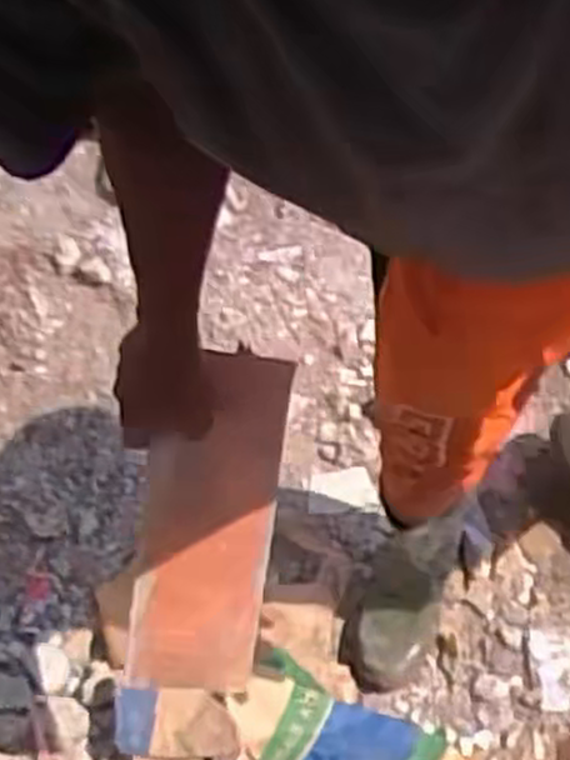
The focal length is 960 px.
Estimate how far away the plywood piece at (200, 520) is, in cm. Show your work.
Edge pixels: (230, 353), (183, 687)
True size ≈ 28.8 cm
Size in the image = √((230 − 183)² + (687 − 353)²) = 337 px
Depth = focal length × true size / size in the image = 960 × 28.8 / 337 = 82.0 cm
